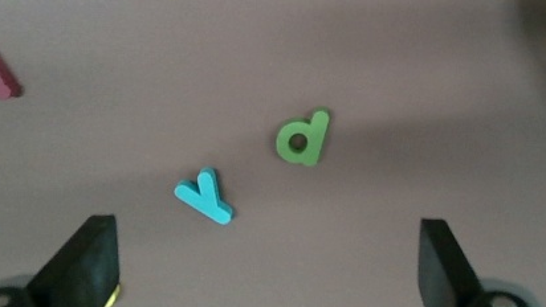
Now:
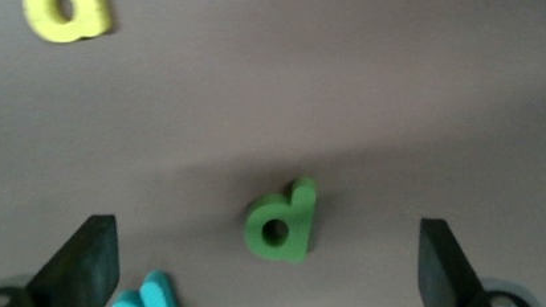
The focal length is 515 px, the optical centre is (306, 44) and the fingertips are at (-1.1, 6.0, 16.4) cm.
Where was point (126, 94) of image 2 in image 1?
[204, 36]
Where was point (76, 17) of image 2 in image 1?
out of view
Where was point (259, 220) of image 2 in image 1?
[287, 132]
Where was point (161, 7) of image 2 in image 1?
out of view
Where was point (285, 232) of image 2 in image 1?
[305, 144]
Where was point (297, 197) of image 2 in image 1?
[315, 120]
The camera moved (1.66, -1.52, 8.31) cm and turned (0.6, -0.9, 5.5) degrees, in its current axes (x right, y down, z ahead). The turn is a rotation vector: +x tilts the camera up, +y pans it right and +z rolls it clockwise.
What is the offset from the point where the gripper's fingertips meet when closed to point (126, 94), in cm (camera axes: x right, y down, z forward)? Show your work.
In image 1: (204, 36)
Lens distortion: small
Without the rotation = (204, 36) rotated by (-0.6, 0.9, -5.5) degrees = (212, 51)
Shift in x = 212 - 126 = 86 px
Pixels from centre = 212 - 306 = -94 px
Depth = (focal length * move right - pixels from centre * move ahead) / shift = (515 * 1.66 - (-94) * 8.31) / 86 = (854.9 - (-781.14)) / 86 = 1636.04 / 86 = 19.0 cm
Right of the camera = (x - centre x) * depth / focal length = (126 - 306) * 19.0 / 515 = -6.6 cm
Down from the camera = (y - centre y) * depth / focal length = (94 - 44) * 19.0 / 515 = 1.8 cm
From the fingertips = (right, down, depth) - fingertips = (-6.6, 1.8, 19.0) - (-1.1, 6.0, 16.4) = (-5.5, -4.2, 2.6) cm
Is that point where the fingertips would close? no
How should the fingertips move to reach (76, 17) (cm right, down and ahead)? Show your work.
In image 1: out of view, so can't triangulate
Estimated depth ≈ 17.7 cm
Right of the camera = (x - centre x) * depth / focal length = (76 - 306) * 17.7 / 515 = -7.9 cm
Down from the camera = (y - centre y) * depth / focal length = (17 - 44) * 17.7 / 515 = -0.9 cm
From the fingertips = (right, down, depth) - fingertips = (-7.9, -0.9, 17.7) - (-1.1, 6.0, 16.4) = (-6.8, -6.9, 1.3) cm
Is that point where the fingertips would close? no
